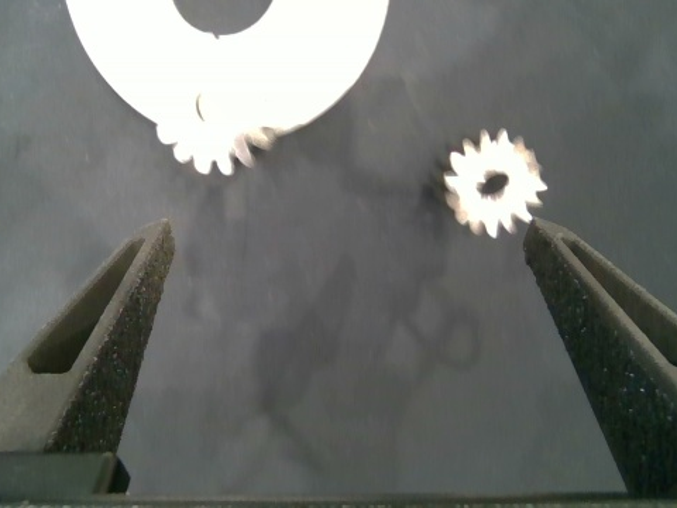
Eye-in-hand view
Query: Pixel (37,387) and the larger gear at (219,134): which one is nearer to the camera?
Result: Pixel (37,387).
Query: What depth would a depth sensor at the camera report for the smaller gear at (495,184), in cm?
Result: 21 centimeters.
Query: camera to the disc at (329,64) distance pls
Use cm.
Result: 20 centimeters.
